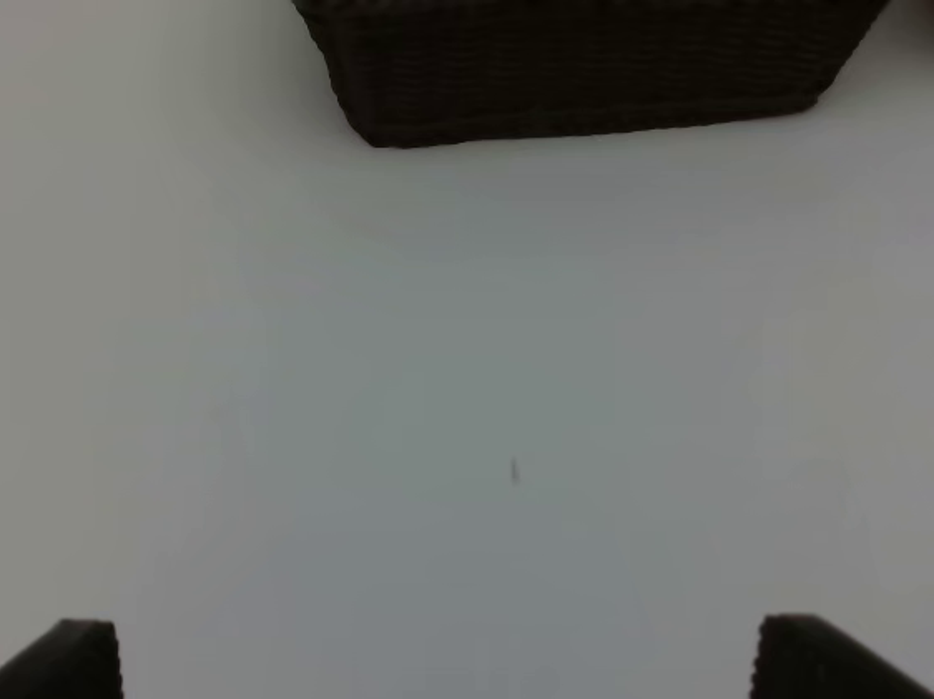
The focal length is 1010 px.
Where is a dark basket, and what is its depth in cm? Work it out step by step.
Location: (426, 73)
Edges: (331, 73), (836, 73)
Span in pixels = 836 − 331 = 505 px
Real span ≈ 22.9 cm
Distance = focal length × real span / span in pixels = 1010 × 22.9 / 505 = 45.8 cm
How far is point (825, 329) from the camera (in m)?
0.422
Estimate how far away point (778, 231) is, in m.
0.454
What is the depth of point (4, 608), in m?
0.354
